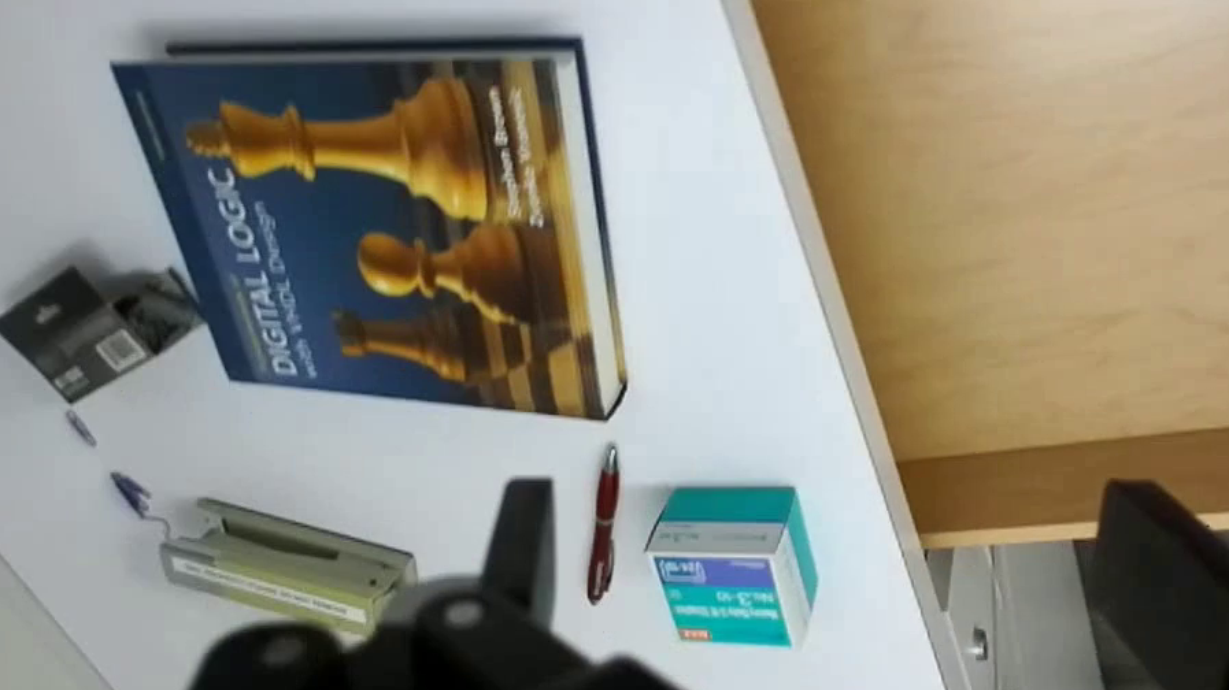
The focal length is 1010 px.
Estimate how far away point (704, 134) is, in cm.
46.8
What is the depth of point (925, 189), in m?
0.603
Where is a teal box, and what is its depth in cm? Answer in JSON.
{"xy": [729, 564], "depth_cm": 53.7}
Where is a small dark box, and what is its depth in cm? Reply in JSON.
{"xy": [77, 333], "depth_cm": 63.4}
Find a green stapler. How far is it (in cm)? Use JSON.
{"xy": [291, 574], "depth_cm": 69.1}
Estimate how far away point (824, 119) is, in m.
0.599
